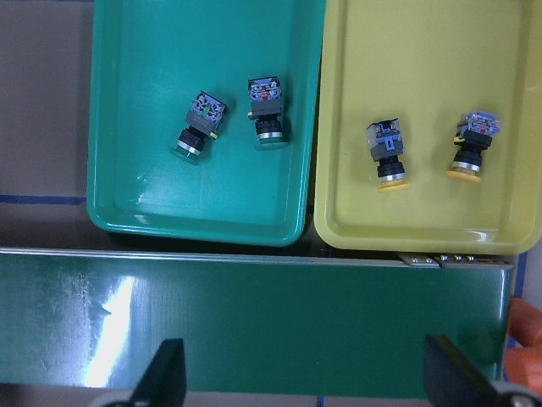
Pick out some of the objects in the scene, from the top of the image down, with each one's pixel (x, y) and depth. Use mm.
green plastic tray: [150, 59]; 455 mm
yellow plastic tray: [426, 64]; 454 mm
orange plastic part: [391, 186]; 433 mm
orange plastic part: [524, 326]; 430 mm
orange plastic part: [522, 366]; 382 mm

